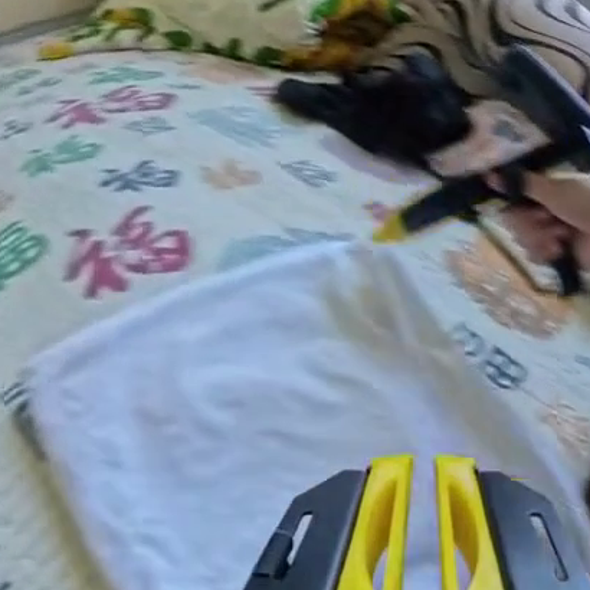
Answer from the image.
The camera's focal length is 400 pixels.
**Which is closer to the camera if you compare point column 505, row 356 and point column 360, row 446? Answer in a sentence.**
Point column 360, row 446 is closer.

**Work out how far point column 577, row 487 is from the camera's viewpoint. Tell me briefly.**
Depth: 276 millimetres.

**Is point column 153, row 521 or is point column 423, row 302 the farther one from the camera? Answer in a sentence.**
Point column 423, row 302 is further away.

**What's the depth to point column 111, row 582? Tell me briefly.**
Roughly 189 millimetres.

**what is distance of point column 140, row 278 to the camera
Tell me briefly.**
Depth: 366 millimetres.

